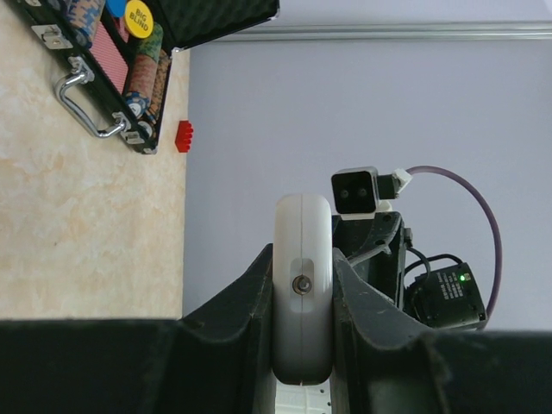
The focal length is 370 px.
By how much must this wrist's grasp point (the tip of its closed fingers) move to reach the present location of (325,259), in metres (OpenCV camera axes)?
(0.003, -0.005, -0.046)

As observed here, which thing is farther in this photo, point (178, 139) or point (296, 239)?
point (178, 139)

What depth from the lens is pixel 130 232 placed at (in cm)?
59.1

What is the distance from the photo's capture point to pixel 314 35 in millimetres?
926

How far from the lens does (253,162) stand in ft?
2.975

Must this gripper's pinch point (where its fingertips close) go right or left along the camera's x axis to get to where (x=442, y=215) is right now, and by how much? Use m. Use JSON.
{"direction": "right", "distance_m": 0.385}

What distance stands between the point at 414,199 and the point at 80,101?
0.703m

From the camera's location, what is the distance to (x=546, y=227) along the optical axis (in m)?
0.834

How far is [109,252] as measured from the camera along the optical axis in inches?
20.84

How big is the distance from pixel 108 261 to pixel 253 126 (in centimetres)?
51.1

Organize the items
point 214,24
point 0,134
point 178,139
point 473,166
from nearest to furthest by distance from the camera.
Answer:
point 0,134
point 214,24
point 178,139
point 473,166

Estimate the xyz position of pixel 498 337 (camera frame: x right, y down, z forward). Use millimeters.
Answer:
(21, 12, 33)

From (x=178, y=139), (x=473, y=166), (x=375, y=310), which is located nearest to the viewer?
(x=375, y=310)

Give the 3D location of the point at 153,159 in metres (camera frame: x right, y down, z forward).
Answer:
(-0.218, -0.086, 0.684)

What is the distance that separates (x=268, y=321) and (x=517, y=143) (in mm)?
983

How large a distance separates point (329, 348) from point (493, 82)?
1.015 m

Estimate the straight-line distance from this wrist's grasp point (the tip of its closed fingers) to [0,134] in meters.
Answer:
0.336

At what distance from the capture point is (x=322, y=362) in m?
0.094

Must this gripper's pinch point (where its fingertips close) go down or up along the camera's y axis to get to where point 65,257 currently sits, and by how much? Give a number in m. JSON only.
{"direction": "down", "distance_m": 0.038}

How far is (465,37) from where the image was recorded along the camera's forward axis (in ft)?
2.951

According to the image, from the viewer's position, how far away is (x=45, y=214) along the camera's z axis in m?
0.403

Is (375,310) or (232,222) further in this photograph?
(232,222)

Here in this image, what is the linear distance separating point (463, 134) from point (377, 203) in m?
0.667

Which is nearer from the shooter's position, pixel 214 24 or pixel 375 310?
pixel 375 310

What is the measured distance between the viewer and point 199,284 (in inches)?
34.43

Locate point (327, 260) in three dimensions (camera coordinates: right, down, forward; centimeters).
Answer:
(1.4, 1.5, 10.3)

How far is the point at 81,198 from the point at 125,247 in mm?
129
